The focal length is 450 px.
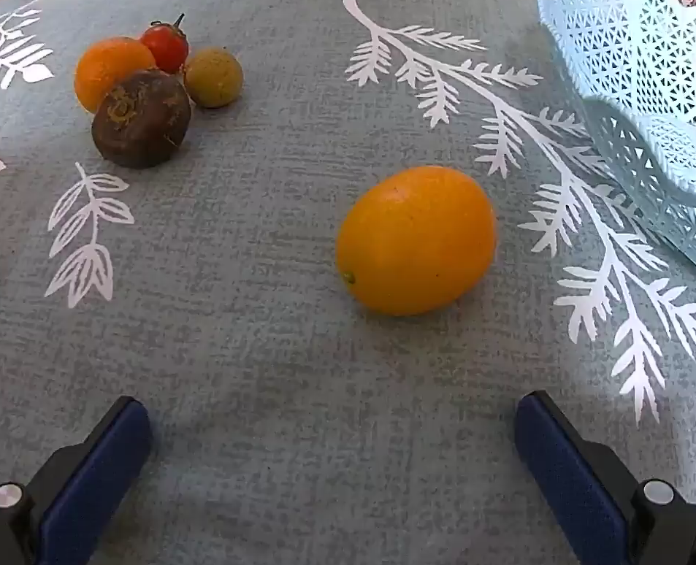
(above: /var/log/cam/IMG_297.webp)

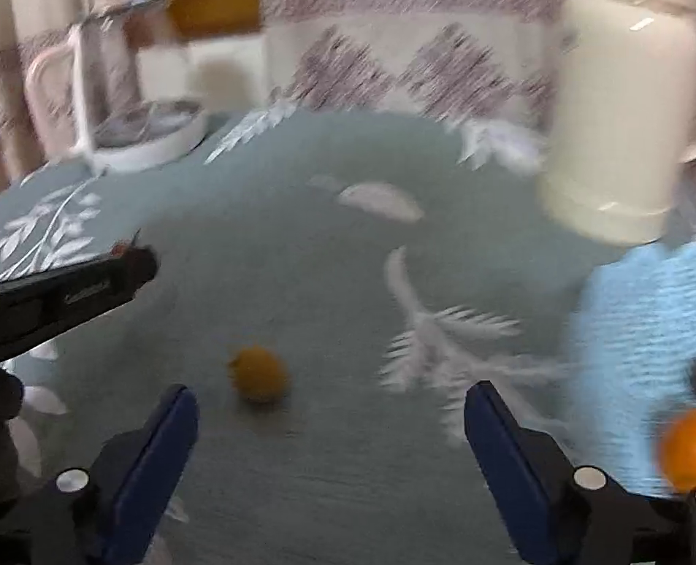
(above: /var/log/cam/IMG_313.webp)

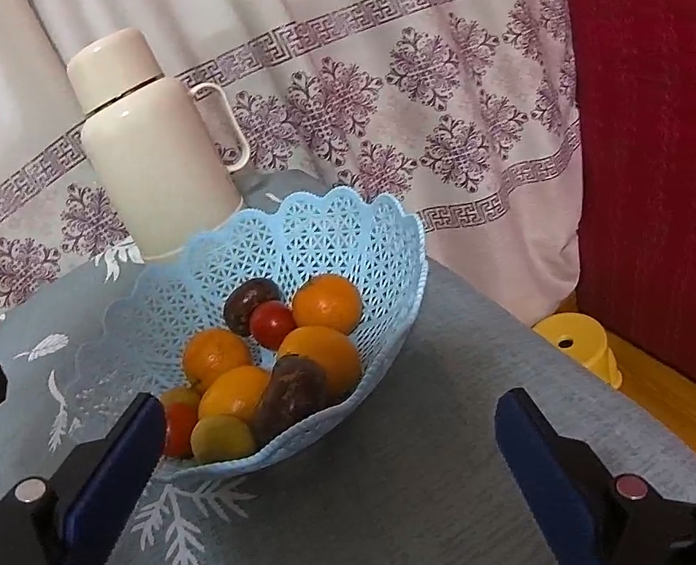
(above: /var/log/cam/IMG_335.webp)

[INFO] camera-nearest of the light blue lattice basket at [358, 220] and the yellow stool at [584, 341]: light blue lattice basket
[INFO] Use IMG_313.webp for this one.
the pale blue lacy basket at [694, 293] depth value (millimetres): 201
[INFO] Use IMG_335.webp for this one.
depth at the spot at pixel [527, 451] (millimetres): 90
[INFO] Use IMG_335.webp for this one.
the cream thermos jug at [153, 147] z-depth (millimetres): 368
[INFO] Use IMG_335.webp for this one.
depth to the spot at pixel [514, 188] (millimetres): 859
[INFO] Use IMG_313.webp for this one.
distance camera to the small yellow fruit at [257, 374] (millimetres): 204
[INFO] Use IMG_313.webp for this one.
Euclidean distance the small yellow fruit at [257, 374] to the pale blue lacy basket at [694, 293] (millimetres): 242
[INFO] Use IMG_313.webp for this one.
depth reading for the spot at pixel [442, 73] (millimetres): 514
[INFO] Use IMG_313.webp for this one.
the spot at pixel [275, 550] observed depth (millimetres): 154
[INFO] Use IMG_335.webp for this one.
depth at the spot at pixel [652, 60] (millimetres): 637
